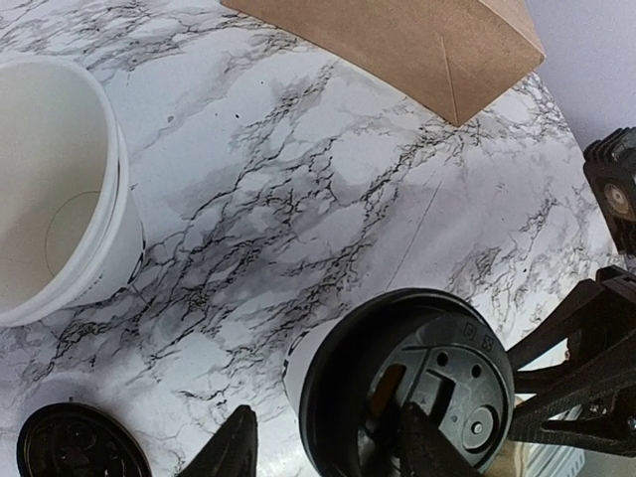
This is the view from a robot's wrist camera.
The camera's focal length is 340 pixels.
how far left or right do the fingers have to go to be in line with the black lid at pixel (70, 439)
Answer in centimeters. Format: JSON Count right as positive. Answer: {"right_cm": -15.8}
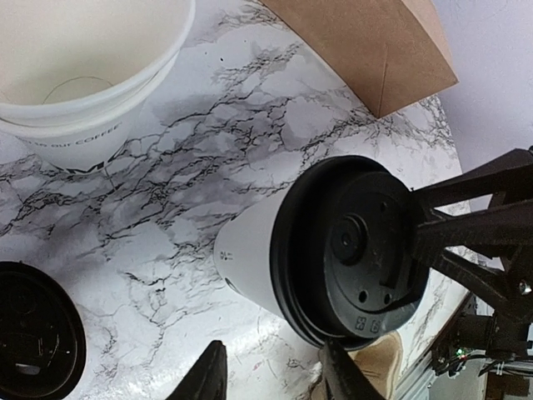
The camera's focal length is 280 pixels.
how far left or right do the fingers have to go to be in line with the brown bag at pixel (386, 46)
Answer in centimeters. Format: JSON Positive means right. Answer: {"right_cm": 11.8}
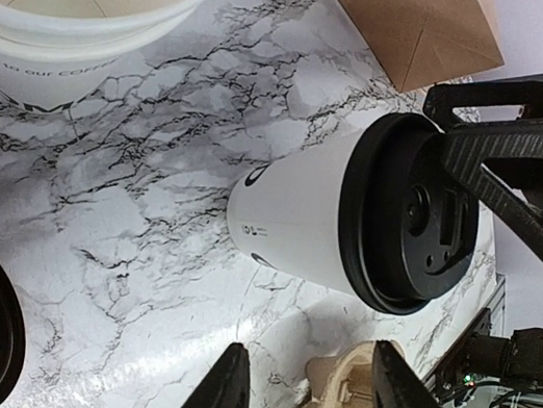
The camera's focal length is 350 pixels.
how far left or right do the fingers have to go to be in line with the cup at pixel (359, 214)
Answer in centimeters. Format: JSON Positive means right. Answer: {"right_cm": 1.7}
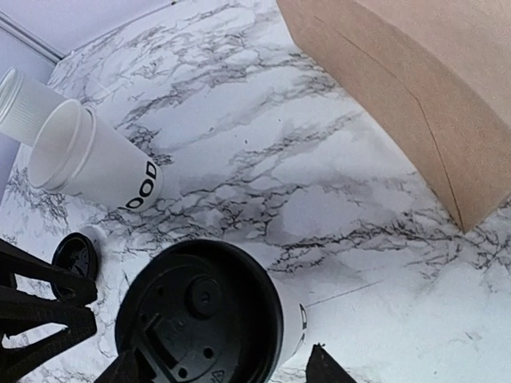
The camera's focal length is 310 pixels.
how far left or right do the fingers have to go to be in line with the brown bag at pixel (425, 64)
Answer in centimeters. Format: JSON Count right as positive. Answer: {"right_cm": 10.1}
